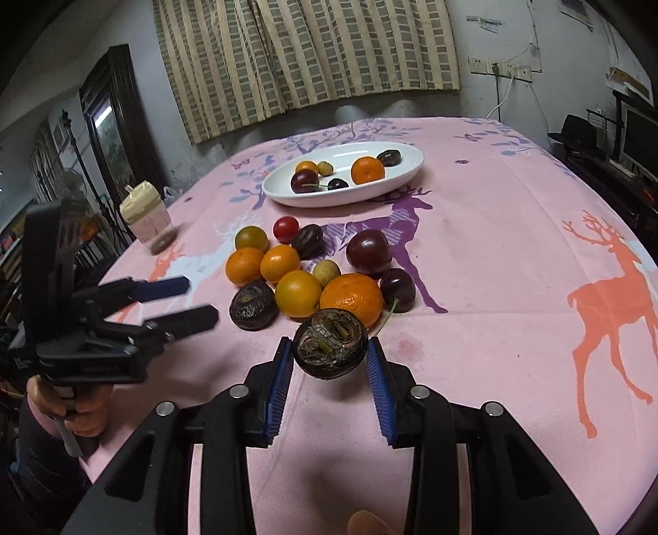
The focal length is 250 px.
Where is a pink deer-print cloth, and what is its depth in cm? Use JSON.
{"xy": [493, 254], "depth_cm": 19.5}
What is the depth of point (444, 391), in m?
0.13
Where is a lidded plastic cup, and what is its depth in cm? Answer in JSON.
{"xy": [149, 219], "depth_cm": 34.4}
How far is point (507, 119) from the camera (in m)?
0.80
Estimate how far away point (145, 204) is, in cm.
33.0
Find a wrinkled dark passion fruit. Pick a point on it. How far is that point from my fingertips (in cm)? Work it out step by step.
Where the fingertips would meet: at (332, 350), depth ≈ 12.9 cm
Wrinkled dark passion fruit: at (330, 345), depth ≈ 10.7 cm
Ahead = object depth - fingertip depth = 10.7 - 12.9 = -2.2 cm
Right of the fingertips ≈ -0.1 cm
Down from the fingertips ≈ -0.8 cm
Distance = √(ahead² + right² + down²) = √((-2.2)² + (-0.1)² + (-0.8)²) = 2.3 cm
